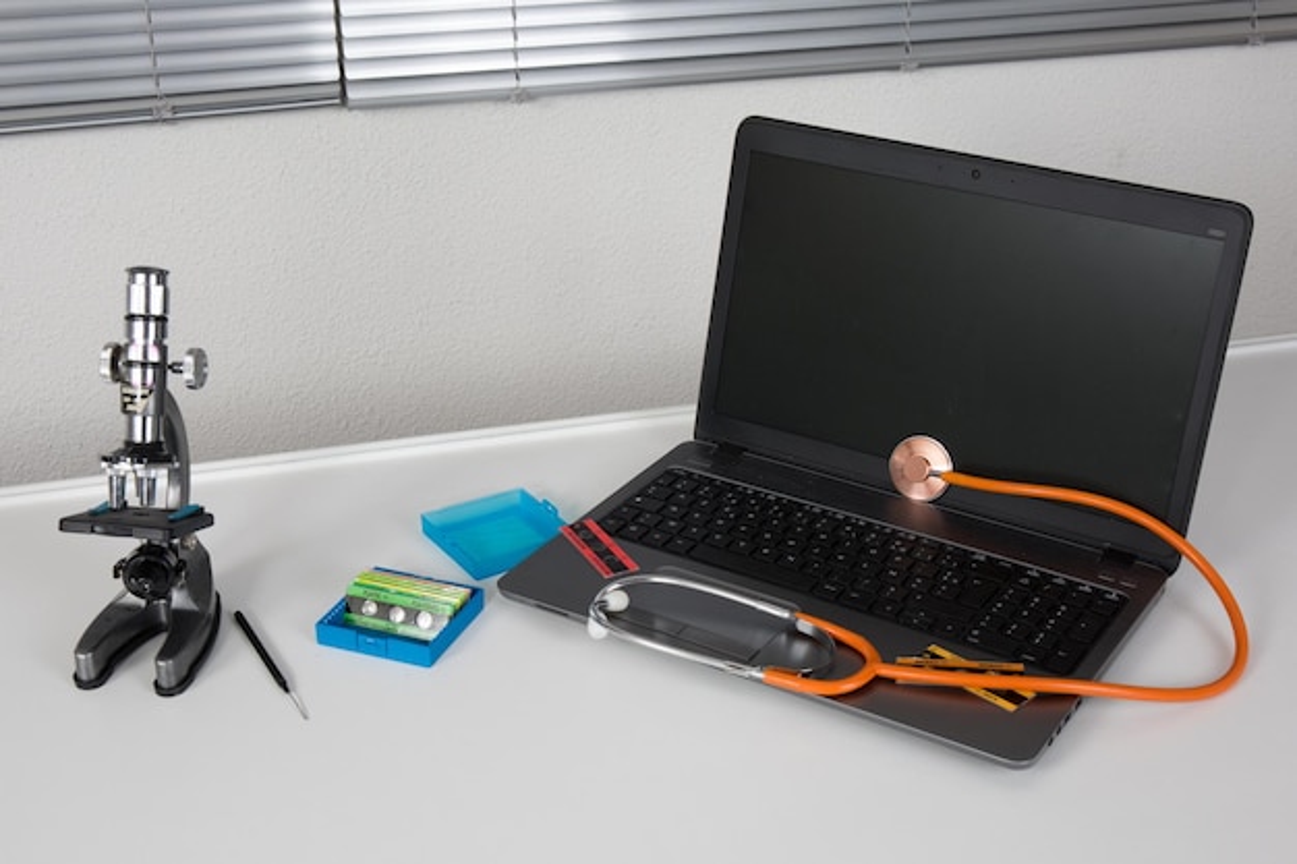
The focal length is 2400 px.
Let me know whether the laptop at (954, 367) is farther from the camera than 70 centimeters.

yes

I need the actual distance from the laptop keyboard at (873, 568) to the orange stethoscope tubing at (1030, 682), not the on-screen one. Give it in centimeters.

~17.6 centimeters

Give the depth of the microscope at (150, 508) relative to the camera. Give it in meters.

It's roughly 1.518 meters from the lens.

